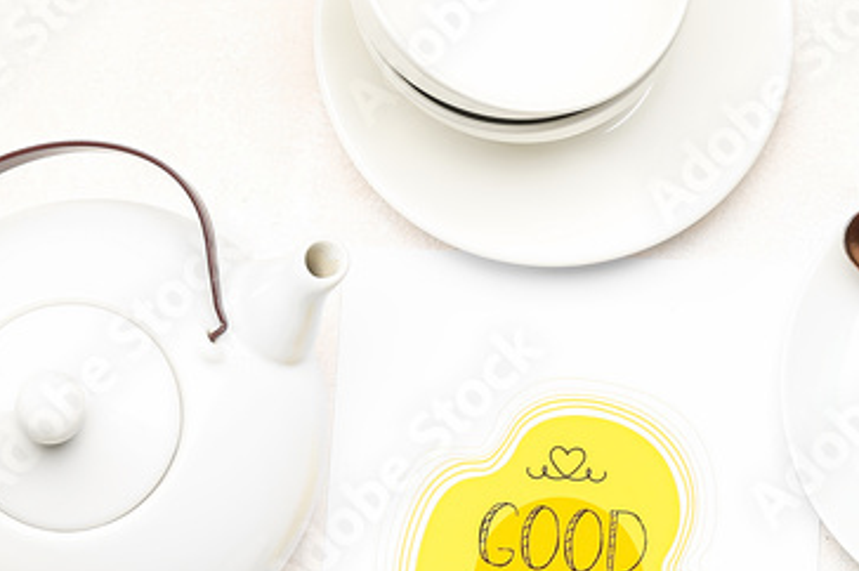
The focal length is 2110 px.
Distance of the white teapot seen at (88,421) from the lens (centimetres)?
58.0 cm.
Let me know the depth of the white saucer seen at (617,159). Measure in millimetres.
658 mm.
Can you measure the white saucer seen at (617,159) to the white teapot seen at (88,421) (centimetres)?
18.4 cm.
